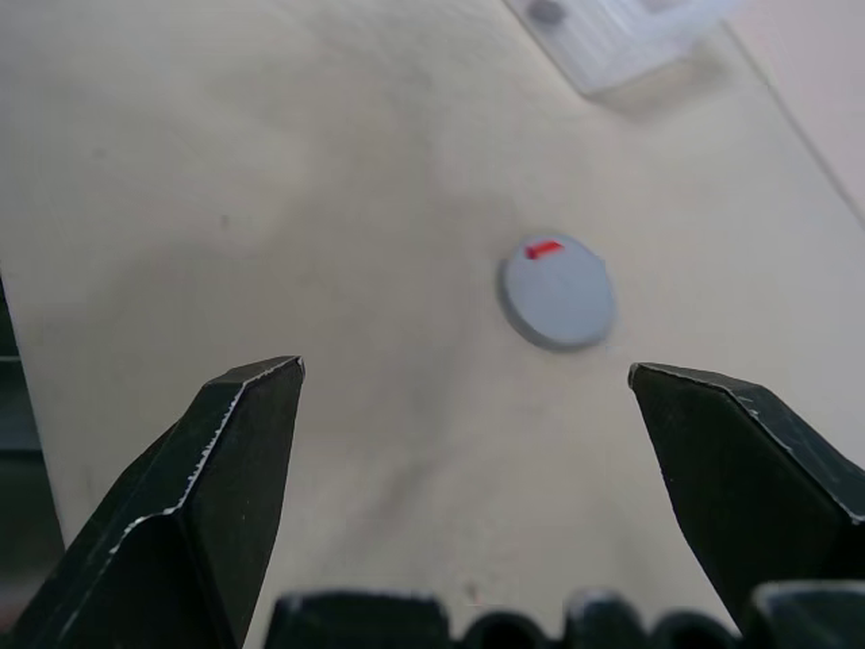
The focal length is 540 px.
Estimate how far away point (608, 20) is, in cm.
27.7
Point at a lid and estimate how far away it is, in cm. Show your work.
Pixel: (557, 290)
Edges: (542, 235), (570, 351)
Apparent span = √((570 − 542)² + (351 − 235)²) = 119 px
Real span ≈ 5.1 cm
Distance from the camera = focal length × real span ÷ apparent span = 540 × 5.1 ÷ 119 = 23.1 cm
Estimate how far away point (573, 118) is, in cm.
26.8
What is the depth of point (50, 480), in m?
0.148
